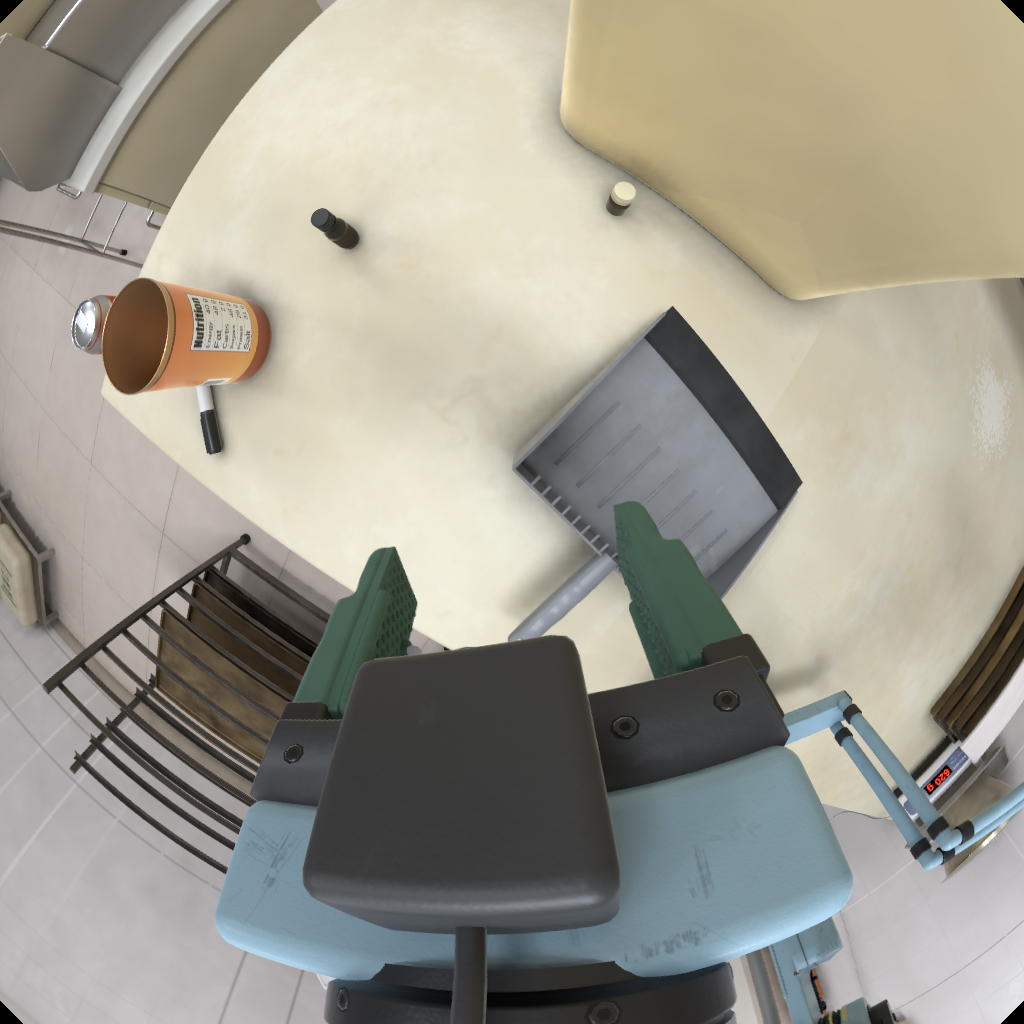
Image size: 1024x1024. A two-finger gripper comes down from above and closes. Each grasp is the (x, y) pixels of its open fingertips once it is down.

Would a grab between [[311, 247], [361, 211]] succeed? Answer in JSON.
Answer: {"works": true}

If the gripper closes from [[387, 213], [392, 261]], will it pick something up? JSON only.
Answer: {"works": false, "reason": "misses"}

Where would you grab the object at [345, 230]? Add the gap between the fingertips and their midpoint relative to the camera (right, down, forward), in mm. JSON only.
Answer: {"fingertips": [[321, 247], [351, 211]], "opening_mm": 42, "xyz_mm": [-156, -252, 299]}

